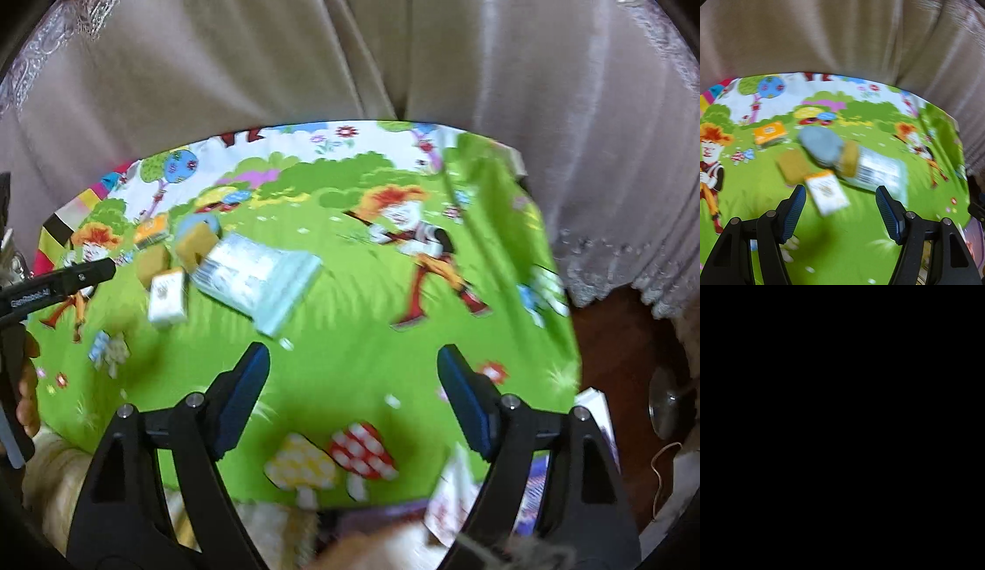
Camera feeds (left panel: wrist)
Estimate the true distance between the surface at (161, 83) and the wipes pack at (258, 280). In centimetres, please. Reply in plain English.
48.0cm
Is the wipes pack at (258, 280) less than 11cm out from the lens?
No.
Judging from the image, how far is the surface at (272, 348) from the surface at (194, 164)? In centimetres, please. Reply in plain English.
It comes to 49.7cm.
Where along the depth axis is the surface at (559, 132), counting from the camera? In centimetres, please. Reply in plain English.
It's about 37.0cm away.
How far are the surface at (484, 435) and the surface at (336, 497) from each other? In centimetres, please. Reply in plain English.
Somewhere around 18.6cm.
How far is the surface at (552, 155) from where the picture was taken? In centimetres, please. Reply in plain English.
42.1cm, roughly.
